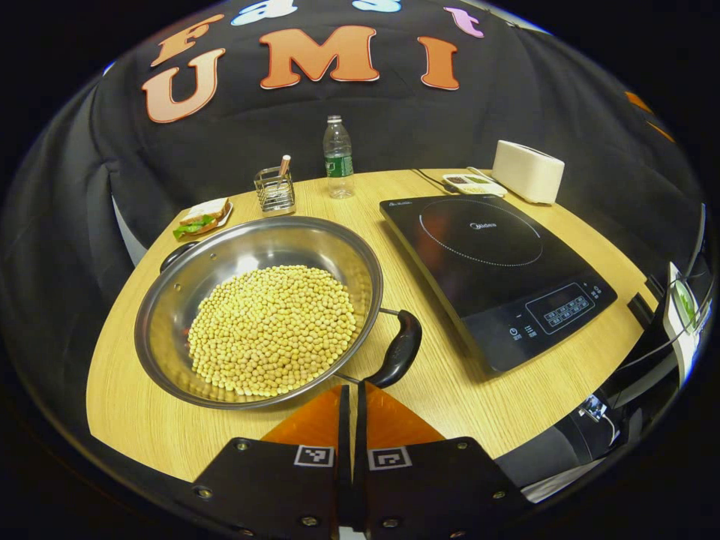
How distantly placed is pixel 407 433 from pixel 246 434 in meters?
0.172

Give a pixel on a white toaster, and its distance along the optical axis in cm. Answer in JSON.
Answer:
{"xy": [528, 171], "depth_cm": 44.0}

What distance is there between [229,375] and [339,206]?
0.440 metres

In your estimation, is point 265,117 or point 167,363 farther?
point 265,117

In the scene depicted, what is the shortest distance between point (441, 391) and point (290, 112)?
83.9 cm

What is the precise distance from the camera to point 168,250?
42.8 cm

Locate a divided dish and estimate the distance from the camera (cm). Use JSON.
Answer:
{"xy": [472, 184], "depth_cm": 53.2}

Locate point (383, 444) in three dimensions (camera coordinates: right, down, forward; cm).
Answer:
(1.1, 8.1, 7.4)

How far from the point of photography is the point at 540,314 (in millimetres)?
194

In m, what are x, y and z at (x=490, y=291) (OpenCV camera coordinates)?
(0.138, 0.025, 0.226)

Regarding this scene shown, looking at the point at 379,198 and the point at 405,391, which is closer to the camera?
the point at 405,391

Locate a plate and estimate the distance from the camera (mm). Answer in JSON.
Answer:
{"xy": [226, 216], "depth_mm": 507}

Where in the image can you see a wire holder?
[274,190]

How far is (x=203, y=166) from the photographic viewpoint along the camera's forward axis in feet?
2.086

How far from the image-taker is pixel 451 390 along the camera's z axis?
0.190 metres

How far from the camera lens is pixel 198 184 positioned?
678 mm

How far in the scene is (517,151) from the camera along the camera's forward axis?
0.445 m

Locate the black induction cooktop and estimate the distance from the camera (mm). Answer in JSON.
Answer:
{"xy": [495, 270], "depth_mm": 249}

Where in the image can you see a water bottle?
(338, 157)

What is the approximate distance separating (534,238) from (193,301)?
49.7 cm

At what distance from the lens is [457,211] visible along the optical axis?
362mm

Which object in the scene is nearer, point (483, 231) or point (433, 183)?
point (483, 231)

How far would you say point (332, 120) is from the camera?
1.387 feet
